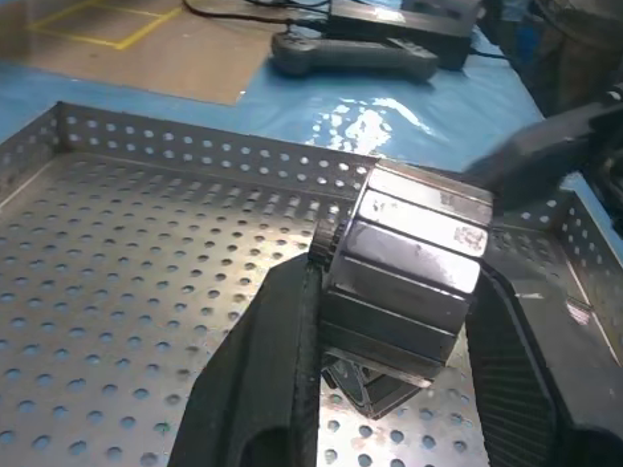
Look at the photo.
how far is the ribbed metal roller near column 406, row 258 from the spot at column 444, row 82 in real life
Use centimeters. 61.6cm
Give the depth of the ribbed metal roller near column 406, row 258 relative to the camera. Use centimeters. 8.6cm
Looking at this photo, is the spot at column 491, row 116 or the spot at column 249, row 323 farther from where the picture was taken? the spot at column 491, row 116
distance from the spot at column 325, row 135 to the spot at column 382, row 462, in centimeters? 32.3cm
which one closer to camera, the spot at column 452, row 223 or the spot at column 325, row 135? the spot at column 452, row 223
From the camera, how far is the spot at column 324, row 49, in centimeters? 58.8cm
